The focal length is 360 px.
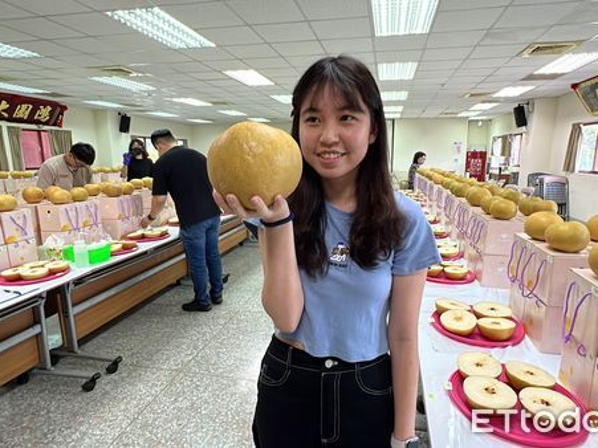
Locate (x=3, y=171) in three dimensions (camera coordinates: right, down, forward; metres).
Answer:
(-7.01, -1.25, 8.99)

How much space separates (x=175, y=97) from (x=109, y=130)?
13.8 feet

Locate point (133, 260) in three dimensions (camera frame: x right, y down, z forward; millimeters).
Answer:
(-1534, 339, 3457)

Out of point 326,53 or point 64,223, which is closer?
point 64,223

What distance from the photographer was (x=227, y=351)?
2.80 meters

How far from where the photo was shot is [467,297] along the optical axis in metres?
1.81

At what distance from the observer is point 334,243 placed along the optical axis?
0.85 m

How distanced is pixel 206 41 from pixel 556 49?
4696 mm

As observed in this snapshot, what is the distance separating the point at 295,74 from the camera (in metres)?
6.48

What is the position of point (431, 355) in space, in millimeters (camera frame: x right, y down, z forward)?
(484, 480, 1302)

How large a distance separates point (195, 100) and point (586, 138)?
929 centimetres

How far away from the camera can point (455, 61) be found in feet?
18.1

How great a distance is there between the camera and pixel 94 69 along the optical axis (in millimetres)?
6209

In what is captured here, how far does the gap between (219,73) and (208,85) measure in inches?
43.7

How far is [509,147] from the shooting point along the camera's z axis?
12.2 meters

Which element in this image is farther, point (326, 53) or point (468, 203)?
point (326, 53)

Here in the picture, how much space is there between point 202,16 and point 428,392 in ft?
13.3

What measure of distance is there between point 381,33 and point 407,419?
14.7 feet

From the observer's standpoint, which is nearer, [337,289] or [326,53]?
[337,289]

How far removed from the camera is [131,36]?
4.51m

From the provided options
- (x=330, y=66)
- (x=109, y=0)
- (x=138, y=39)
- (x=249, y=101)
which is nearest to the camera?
(x=330, y=66)

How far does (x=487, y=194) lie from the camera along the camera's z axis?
217 cm

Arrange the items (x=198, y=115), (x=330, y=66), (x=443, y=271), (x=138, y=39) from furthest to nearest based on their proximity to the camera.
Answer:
1. (x=198, y=115)
2. (x=138, y=39)
3. (x=443, y=271)
4. (x=330, y=66)
